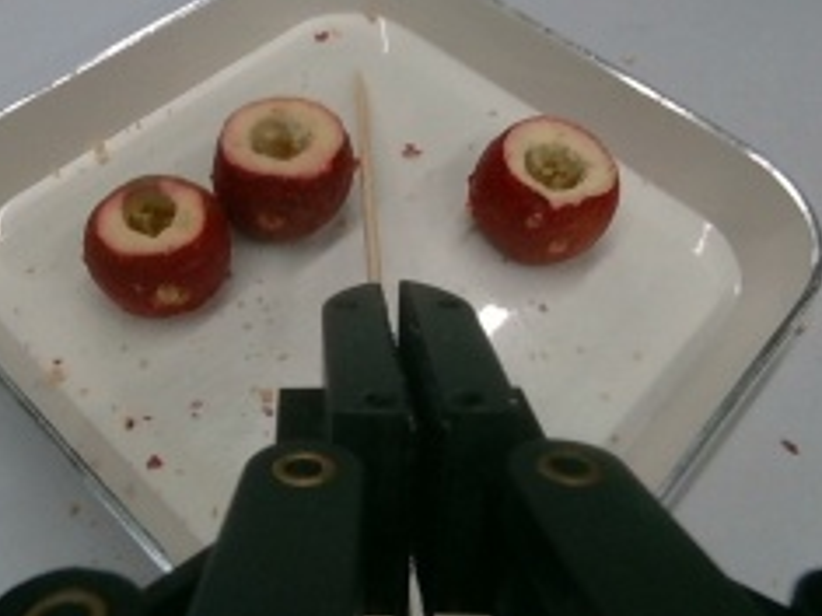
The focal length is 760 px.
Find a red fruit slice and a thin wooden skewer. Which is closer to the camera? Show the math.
Red fruit slice: pixel (543, 176), depth ≈ 16.4 cm
Thin wooden skewer: pixel (365, 113), depth ≈ 19.2 cm
Compare the depths: 16.4 < 19.2
Closer: red fruit slice
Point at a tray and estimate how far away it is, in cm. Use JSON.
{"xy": [638, 330], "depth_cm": 16.1}
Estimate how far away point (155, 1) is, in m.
0.22
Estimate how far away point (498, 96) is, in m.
0.20
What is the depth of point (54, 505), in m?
0.14
